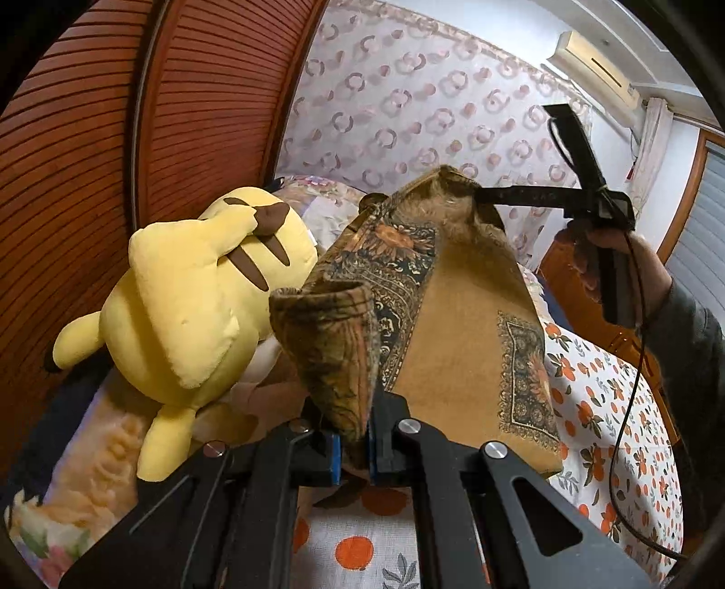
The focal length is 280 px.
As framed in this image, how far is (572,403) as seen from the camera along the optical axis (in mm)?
227

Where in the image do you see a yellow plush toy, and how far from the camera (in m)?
(195, 299), 0.263 m

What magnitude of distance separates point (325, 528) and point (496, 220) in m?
0.31

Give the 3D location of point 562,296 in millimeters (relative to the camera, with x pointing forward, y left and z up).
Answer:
(1651, -1530, 55)

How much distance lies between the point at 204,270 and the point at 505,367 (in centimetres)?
30.5

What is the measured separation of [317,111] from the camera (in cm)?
159.6

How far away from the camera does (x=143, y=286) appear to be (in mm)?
232

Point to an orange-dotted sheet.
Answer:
(612, 435)

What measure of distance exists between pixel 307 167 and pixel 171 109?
1.59 metres

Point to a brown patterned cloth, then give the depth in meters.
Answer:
(458,326), 0.165 meters

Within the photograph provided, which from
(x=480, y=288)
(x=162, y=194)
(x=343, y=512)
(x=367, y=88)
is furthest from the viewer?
(x=367, y=88)

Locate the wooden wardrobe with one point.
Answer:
(91, 136)

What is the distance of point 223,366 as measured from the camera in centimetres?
30.4

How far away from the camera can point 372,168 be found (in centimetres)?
180.2

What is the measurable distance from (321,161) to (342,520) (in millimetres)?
2059

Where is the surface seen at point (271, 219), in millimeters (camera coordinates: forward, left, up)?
(390, 124, 125)

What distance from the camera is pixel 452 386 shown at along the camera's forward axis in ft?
0.43

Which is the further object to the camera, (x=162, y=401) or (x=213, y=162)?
(x=213, y=162)

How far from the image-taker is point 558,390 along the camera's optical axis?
0.773ft

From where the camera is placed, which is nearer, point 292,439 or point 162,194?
point 292,439

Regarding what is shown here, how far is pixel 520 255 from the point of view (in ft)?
6.39
